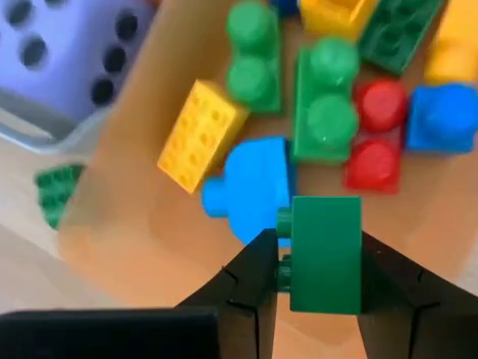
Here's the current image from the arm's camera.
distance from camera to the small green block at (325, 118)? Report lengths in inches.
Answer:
~6.4 in
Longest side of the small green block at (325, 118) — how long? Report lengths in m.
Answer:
~0.064 m
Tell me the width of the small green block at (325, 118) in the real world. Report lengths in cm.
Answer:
~3.0 cm
